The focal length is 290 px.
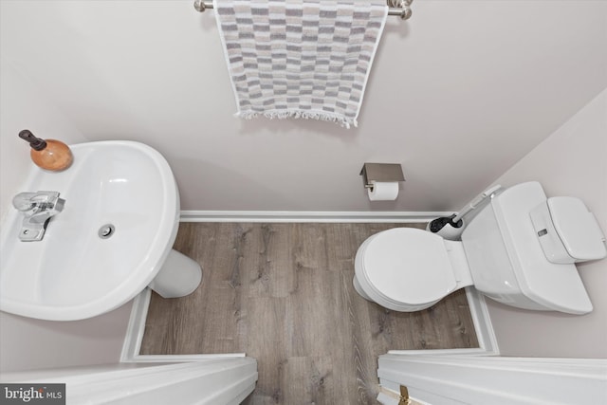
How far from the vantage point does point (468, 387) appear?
650mm

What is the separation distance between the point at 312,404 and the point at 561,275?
1174 millimetres

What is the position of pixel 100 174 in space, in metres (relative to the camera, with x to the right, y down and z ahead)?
(-0.67, -0.09, 0.95)

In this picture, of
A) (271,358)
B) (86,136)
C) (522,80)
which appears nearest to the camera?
(522,80)

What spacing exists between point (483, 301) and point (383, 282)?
740mm

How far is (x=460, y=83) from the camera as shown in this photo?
0.93m

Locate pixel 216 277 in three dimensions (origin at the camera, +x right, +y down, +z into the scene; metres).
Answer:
(-0.49, 0.42, 1.61)

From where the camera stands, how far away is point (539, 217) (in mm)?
997

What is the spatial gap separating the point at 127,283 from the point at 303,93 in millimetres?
696

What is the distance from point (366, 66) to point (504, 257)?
0.86m

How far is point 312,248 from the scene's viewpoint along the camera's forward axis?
1716mm

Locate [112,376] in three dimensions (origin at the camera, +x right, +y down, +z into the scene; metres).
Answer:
(-0.29, 0.26, 0.44)

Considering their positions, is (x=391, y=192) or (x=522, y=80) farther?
(x=391, y=192)

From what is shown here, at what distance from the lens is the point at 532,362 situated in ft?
1.89

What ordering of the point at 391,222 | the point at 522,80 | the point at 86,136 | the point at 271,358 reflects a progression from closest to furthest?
the point at 522,80
the point at 86,136
the point at 271,358
the point at 391,222

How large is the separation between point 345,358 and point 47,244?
1.33 m

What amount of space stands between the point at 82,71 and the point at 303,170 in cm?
86

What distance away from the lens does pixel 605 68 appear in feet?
2.76

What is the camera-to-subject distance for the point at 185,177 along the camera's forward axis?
4.49 feet

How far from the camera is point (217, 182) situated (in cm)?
142

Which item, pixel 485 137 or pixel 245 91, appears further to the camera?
pixel 485 137

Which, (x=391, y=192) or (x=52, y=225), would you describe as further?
(x=391, y=192)

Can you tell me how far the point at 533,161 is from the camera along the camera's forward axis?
117 centimetres
